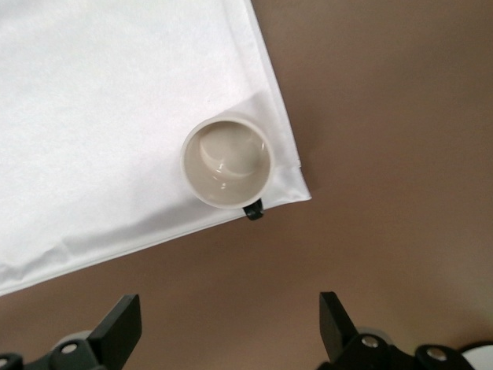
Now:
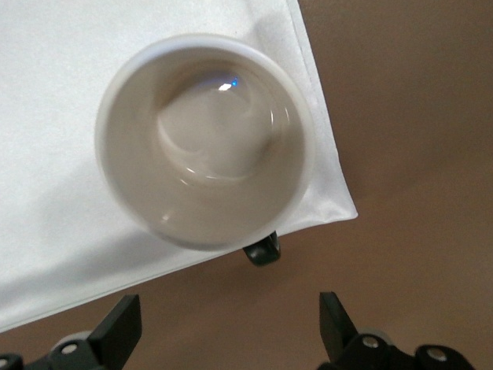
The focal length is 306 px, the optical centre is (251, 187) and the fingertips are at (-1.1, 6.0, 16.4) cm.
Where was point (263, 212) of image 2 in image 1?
[254, 191]
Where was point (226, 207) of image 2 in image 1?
[236, 190]
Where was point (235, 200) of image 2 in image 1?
[241, 186]
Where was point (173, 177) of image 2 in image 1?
[208, 174]
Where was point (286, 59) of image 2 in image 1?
[269, 113]
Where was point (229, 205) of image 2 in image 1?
[238, 189]
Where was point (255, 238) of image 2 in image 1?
[249, 202]
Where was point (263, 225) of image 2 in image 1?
[253, 196]
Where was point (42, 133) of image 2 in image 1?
[136, 148]
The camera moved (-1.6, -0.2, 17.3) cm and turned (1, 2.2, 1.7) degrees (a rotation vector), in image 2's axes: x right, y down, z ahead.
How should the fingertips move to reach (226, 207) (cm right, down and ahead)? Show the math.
Match in image 1: (236, 190)
Lens distortion: small
Corrected for the turn = (236, 190) rotated by (-1, -2.2, -1.7) degrees = (224, 196)
Parallax in y = 196 - 207 = -11 px
Pixels from centre = 196 - 187 = 9 px
Depth = (focal length * move down - pixels from centre * move ahead) / parallax = (306 * (-0.2) - 9 * 17.3) / (-11) = (-61.2 - 155.7) / (-11) = -216.9 / (-11) = 19.7 cm
Right of the camera = (x - centre x) * depth / focal length = (226 - 251) * 19.7 / 306 = -1.6 cm
Down from the camera = (y - centre y) * depth / focal length = (207 - 187) * 19.7 / 306 = 1.3 cm
From the fingertips = (right, down, depth) - fingertips = (-1.6, 1.3, 19.7) - (-1.1, 6.0, 16.4) = (-0.5, -4.7, 3.3) cm
Between the fingers? no
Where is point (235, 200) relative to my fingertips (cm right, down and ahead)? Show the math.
Match in image 1: (241, 186)
Lens distortion: small
Corrected for the turn = (241, 186) rotated by (-1, -2.2, -1.7) degrees = (229, 192)
Parallax in y = 192 - 200 = -8 px, too small to triangulate
Depth by eye ~ 19.8 cm
Right of the camera = (x - centre x) * depth / focal length = (235 - 251) * 19.8 / 306 = -1.0 cm
Down from the camera = (y - centre y) * depth / focal length = (200 - 187) * 19.8 / 306 = 0.8 cm
From the fingertips = (right, down, depth) - fingertips = (-1.0, 0.8, 19.8) - (-1.1, 6.0, 16.4) = (0.1, -5.2, 3.4) cm
Between the fingers? no
